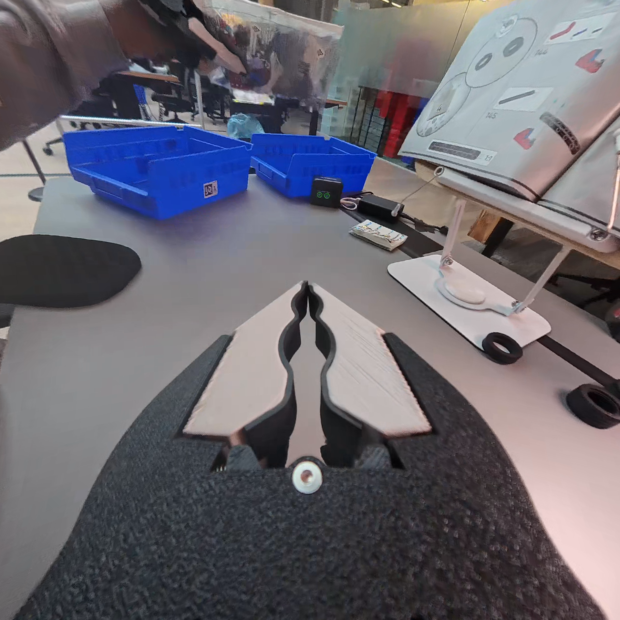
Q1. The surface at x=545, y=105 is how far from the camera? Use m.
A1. Approximately 0.272 meters.

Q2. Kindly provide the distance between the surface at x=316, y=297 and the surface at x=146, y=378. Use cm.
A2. Approximately 21.8 centimeters.

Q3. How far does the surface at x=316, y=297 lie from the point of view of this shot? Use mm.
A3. Approximately 121 millimeters.

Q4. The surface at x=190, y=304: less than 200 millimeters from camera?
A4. No.

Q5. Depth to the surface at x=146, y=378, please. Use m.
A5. Approximately 0.250 meters.

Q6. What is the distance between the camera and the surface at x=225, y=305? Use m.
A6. Approximately 0.339 meters.

